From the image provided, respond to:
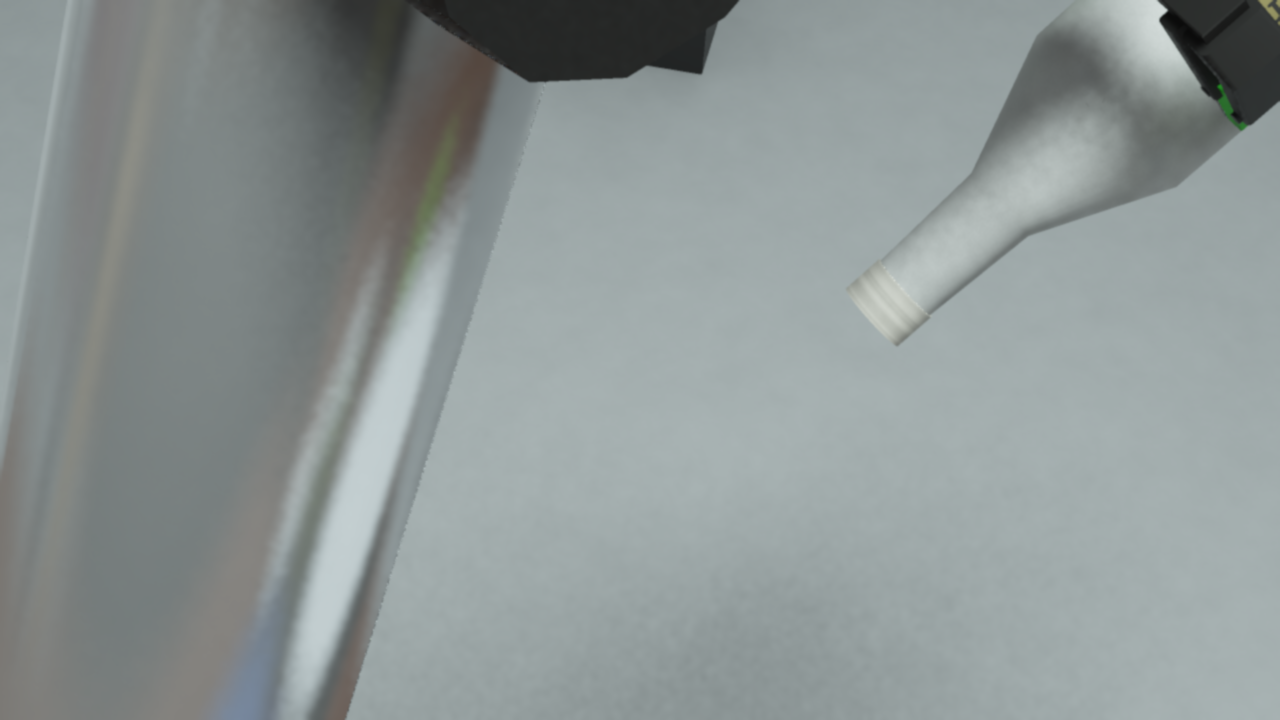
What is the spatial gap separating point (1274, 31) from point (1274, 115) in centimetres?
187.6

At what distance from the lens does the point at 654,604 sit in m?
1.633

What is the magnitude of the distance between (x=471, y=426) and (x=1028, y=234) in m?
1.217

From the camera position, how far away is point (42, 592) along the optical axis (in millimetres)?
281

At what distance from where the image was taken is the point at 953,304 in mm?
1953

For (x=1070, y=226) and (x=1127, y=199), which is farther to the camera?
(x=1070, y=226)

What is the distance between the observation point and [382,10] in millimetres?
229

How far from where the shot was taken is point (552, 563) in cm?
166.2

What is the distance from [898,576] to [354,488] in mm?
1442

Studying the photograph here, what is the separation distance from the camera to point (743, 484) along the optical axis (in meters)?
1.746

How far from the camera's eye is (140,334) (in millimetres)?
254

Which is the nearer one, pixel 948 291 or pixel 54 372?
pixel 54 372

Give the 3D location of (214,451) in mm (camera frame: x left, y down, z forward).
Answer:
(67, 14, 262)

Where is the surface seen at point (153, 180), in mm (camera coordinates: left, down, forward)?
(72, -26, 243)

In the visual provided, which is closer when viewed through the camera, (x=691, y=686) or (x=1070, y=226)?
(x=691, y=686)

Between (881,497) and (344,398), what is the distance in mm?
1515

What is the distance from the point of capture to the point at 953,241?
24.11 inches

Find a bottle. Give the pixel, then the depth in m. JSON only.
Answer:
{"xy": [1057, 154], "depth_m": 0.590}
